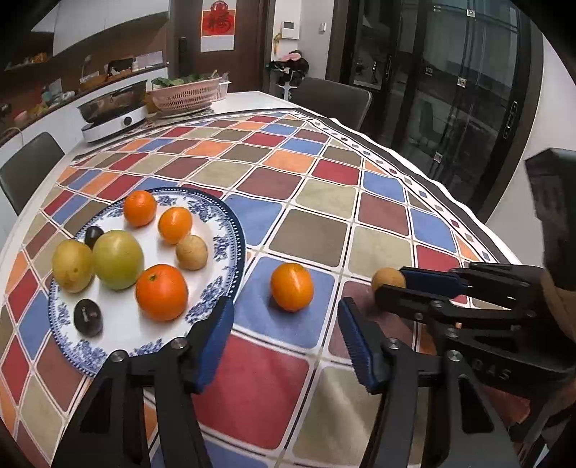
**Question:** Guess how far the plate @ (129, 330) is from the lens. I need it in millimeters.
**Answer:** 127

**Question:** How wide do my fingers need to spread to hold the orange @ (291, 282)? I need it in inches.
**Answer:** 1.2

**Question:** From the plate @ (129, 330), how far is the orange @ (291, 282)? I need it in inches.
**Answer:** 5.1

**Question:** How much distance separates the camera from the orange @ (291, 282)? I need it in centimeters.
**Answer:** 14.6

